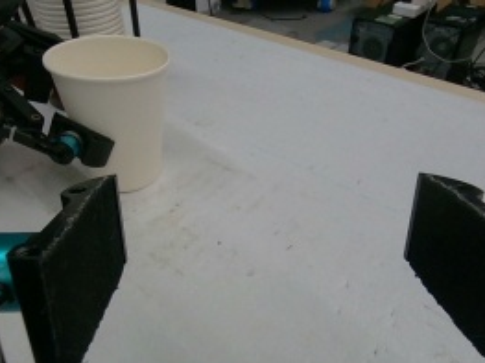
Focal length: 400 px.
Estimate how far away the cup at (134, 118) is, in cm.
27.2
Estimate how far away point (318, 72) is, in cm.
44.4
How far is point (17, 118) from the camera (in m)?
0.24
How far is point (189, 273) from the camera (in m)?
0.24
